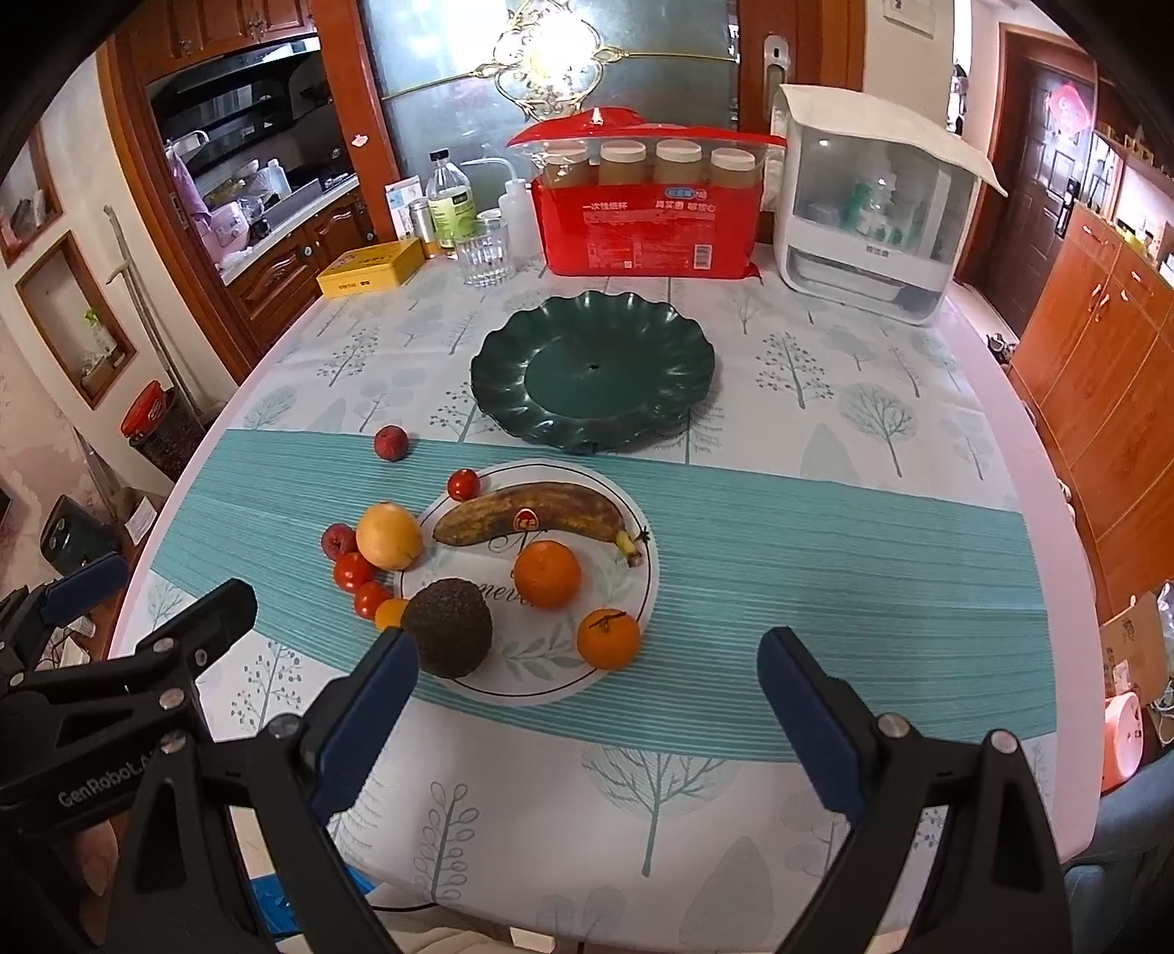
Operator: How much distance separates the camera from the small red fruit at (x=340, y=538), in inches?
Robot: 12.9 in
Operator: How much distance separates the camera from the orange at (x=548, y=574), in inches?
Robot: 11.4 in
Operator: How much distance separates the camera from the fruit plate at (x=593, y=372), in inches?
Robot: 17.1 in
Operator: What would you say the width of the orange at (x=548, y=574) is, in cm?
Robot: 4.6 cm
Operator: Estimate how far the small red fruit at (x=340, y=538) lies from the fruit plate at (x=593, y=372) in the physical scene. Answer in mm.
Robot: 284 mm
